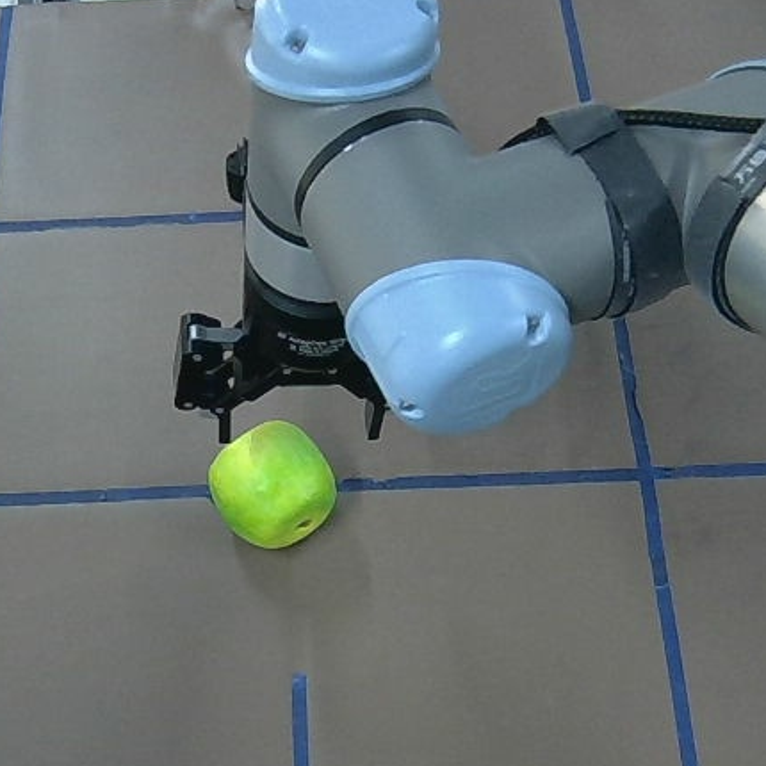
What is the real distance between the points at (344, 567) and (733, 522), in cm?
27.0
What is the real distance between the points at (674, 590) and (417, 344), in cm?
45.7
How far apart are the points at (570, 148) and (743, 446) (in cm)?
47.0
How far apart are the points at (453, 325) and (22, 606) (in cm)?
49.9
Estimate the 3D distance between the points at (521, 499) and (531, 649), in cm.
10.9
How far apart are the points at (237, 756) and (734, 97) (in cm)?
49.9
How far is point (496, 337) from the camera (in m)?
0.445
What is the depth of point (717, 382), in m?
0.901
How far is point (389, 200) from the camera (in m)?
0.471
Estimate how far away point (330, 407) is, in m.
0.908
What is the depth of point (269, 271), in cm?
59.9
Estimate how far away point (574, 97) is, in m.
1.012
